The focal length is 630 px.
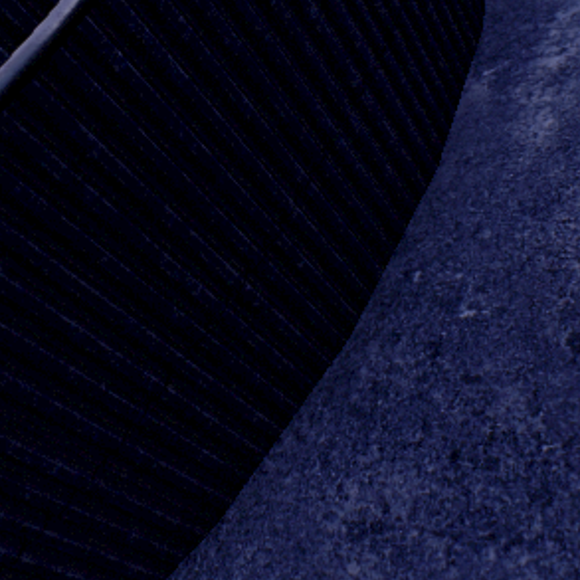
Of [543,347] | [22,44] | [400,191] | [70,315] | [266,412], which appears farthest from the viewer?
[400,191]

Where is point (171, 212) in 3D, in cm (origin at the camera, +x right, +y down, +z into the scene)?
(-61, -40, 318)

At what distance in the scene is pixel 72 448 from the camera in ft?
11.1

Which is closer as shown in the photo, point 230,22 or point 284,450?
point 230,22

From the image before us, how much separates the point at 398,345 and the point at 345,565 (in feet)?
4.26

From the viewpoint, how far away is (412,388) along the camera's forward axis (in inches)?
167

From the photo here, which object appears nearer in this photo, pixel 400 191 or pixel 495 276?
pixel 495 276

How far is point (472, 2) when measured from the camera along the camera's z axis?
5.18 metres

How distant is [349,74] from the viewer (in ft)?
12.8

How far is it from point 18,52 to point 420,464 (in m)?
3.11

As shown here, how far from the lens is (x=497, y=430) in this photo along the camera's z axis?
3.92 m

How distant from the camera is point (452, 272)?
448cm

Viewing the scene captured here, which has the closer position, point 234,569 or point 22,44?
point 22,44

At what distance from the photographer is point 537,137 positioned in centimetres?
466

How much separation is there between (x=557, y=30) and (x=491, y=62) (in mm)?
505

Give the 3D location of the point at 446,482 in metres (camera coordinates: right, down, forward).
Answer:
(0.80, 0.99, 3.92)

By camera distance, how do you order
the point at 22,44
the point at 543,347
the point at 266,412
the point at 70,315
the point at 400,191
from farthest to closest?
1. the point at 400,191
2. the point at 266,412
3. the point at 543,347
4. the point at 70,315
5. the point at 22,44

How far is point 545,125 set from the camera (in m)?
4.67

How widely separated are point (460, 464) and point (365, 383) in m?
0.73

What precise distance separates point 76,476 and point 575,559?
2.44 metres

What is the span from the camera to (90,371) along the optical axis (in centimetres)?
325

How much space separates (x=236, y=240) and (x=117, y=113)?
1.08 m

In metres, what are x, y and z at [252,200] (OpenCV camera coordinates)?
(-0.22, -0.51, 3.55)
